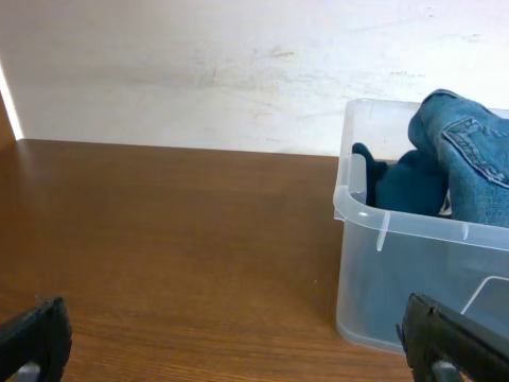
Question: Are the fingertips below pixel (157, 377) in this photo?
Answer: No

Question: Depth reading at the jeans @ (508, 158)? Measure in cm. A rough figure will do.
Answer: 27

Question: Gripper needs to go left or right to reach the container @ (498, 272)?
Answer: right

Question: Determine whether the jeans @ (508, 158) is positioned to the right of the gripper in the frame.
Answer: Yes

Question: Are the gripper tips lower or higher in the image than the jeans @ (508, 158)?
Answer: Lower

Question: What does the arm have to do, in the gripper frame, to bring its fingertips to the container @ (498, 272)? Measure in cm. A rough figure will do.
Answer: right by 15, down by 6, forward by 9

